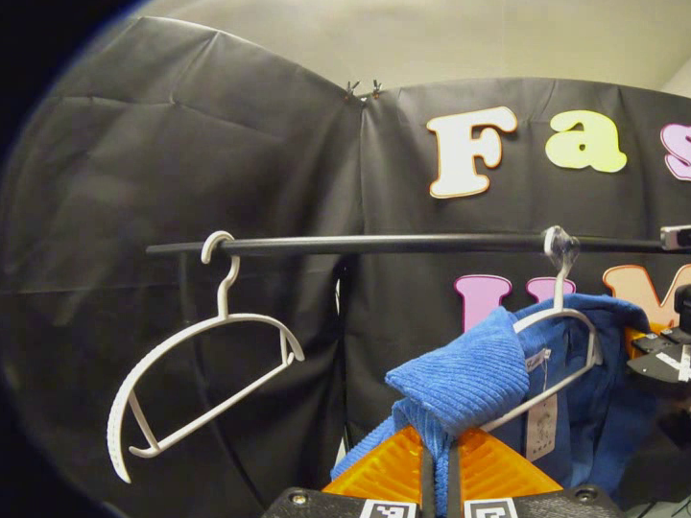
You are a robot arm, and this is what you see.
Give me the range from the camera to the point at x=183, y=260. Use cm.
29.3 cm, roughly.
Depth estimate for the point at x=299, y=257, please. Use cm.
79.8 cm or so.
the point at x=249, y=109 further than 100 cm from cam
No.
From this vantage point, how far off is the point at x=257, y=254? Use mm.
The point at x=257, y=254 sits about 274 mm away.
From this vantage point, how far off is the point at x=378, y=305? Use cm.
I'd estimate 87.3 cm.
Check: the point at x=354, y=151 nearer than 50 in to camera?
Yes.
